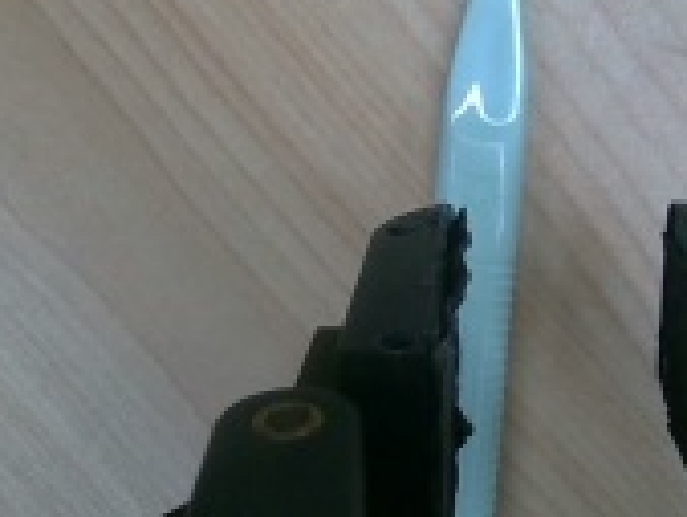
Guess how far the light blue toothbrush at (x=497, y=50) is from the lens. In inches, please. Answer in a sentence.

From where the picture was taken, the light blue toothbrush at (x=497, y=50) is about 5.1in away.

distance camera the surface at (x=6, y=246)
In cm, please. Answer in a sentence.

The estimated depth of the surface at (x=6, y=246) from the camera is 14.3cm.

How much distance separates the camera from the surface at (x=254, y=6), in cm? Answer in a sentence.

Relative to the camera, the surface at (x=254, y=6) sits at a depth of 13.5cm.

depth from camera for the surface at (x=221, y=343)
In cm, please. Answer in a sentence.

Looking through the camera, the surface at (x=221, y=343) is about 13.9cm away.

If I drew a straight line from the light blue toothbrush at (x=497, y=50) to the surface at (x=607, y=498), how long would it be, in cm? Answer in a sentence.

Going straight from the light blue toothbrush at (x=497, y=50) to the surface at (x=607, y=498) covers 7.0cm.

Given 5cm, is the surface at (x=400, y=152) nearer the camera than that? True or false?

false

